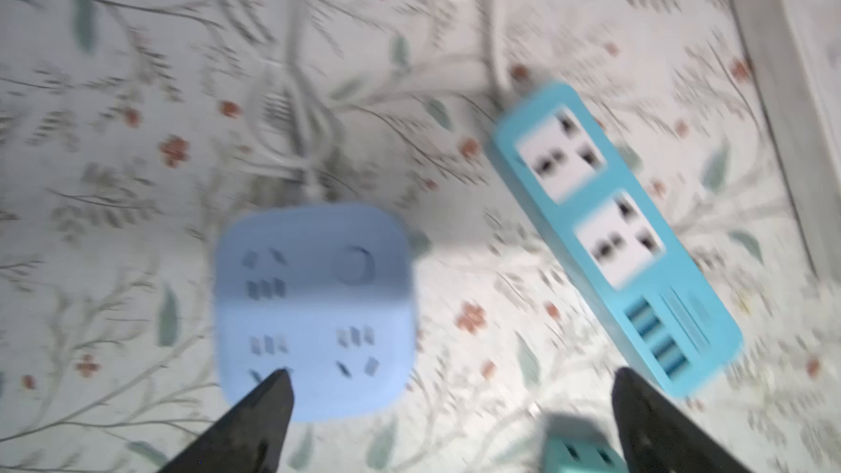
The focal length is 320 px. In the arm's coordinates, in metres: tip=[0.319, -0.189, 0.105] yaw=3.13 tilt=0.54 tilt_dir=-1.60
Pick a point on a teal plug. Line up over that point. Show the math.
Teal plug: at (583, 465)
Spot straight below the gripper: (447, 309)
Offset right in the picture: about 0.071 m
Offset up in the picture: about -0.072 m
Picture right, in the arm's axes = (cos(yaw), sin(yaw)) = (cos(3.13), sin(3.13)) = (-1.000, 0.012)
Picture up, in the arm's axes = (-sin(yaw), cos(yaw)) = (-0.012, -1.000)
Move = offset right * picture right + offset up * picture up = 0.071 * (-1.000, 0.012) + (-0.072) * (-0.012, -1.000) = (-0.070, 0.073) m
Goal = tip + move = (0.319, -0.189) + (-0.070, 0.073) = (0.249, -0.116) m
Length of the move = sqrt((-0.070)^2 + 0.073^2) = 0.101 m
Already lined up (within 0.02 m)? 0.101 >= 0.02, so no
